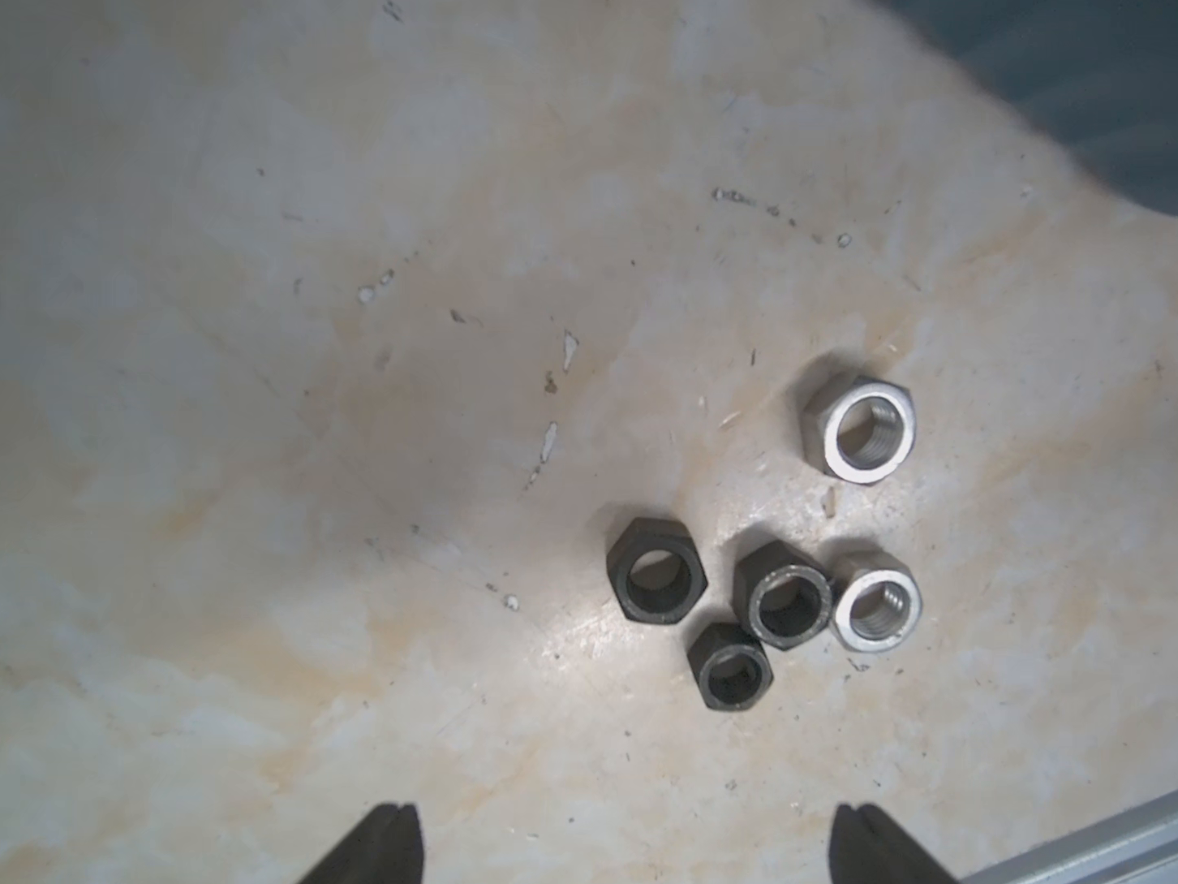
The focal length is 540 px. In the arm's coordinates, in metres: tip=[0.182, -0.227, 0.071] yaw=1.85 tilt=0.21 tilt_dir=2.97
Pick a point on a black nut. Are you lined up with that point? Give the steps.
Black nut: at (659, 592)
Where the gripper would land: (590, 636)
Error right in the picture ≈ 0.019 m
Error up in the picture ≈ 0.014 m
Picture right, in the arm's axes = (cos(yaw), sin(yaw)) = (cos(1.85), sin(1.85)) = (-0.276, 0.961)
Picture up, in the arm's axes = (-sin(yaw), cos(yaw)) = (-0.961, -0.276)
Move = error right * picture right + error up * picture up = 0.019 * (-0.276, 0.961) + 0.014 * (-0.961, -0.276) = (-0.019, 0.014) m
Goal = tip + move = (0.182, -0.227) + (-0.019, 0.014) = (0.163, -0.213) m
Distance to move = sqrt((-0.019)^2 + 0.014^2) = 0.024 m
Lined up (within 0.02 m)? 0.024 >= 0.02, so no
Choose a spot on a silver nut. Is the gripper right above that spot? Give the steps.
Silver nut: at (853, 450)
Where the gripper would land: (590, 636)
Error right in the picture ≈ 0.070 m
Error up in the picture ≈ 0.050 m
Picture right, in the arm's axes = (cos(yaw), sin(yaw)) = (cos(1.85), sin(1.85)) = (-0.276, 0.961)
Picture up, in the arm's axes = (-sin(yaw), cos(yaw)) = (-0.961, -0.276)
Move = error right * picture right + error up * picture up = 0.070 * (-0.276, 0.961) + 0.050 * (-0.961, -0.276) = (-0.067, 0.053) m
Goal = tip + move = (0.182, -0.227) + (-0.067, 0.053) = (0.115, -0.174) m
Distance to move = sqrt((-0.067)^2 + 0.053^2) = 0.085 m
Lined up (within 0.02 m)? 0.085 >= 0.02, so no
